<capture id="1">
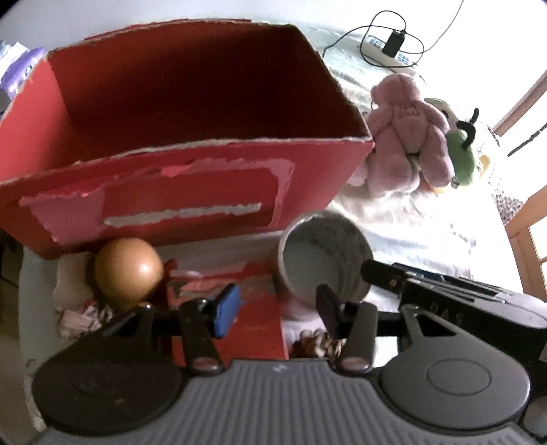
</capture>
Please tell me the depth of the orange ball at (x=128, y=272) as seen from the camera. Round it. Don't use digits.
Sixteen centimetres
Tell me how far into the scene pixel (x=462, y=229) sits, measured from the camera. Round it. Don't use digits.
Thirty-four centimetres
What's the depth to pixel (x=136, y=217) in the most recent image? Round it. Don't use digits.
Sixteen centimetres
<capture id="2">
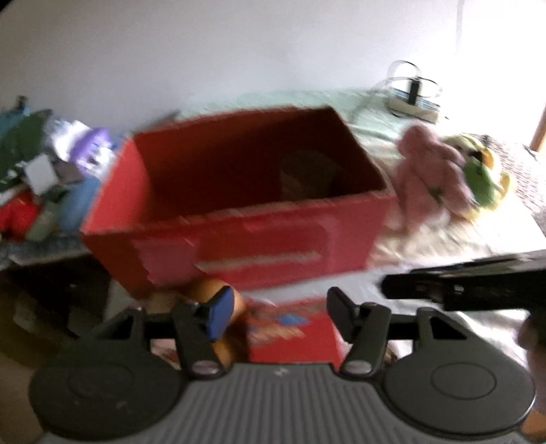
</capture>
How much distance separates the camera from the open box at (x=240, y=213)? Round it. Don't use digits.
Twenty-one centimetres
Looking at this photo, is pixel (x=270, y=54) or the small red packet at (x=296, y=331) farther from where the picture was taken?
Pixel (x=270, y=54)
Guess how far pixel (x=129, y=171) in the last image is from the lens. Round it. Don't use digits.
Thirty-two centimetres
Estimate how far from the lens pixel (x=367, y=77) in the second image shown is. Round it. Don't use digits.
Sixty-eight centimetres
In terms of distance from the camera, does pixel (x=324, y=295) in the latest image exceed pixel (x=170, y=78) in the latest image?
No
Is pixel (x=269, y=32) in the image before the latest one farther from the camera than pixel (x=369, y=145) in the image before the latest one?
Yes
